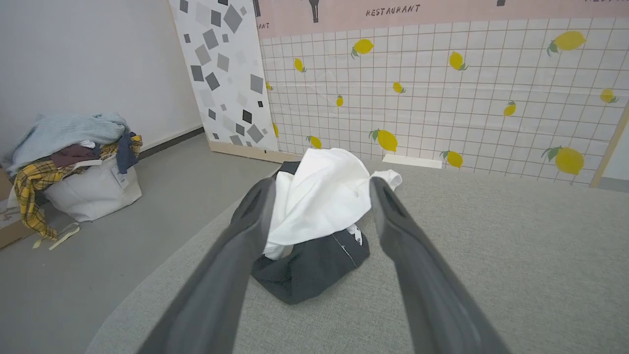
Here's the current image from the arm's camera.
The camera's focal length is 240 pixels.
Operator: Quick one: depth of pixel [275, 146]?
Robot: Looks like 133.6 cm.
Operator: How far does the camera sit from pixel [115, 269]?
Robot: It's about 84.0 cm away.
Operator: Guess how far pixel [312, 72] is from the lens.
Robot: It's 103.6 cm away.
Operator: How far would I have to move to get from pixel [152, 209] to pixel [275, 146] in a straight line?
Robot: Close to 67.1 cm.
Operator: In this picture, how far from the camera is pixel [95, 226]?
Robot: 107.2 cm or so.
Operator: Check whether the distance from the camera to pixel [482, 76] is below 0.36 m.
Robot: No
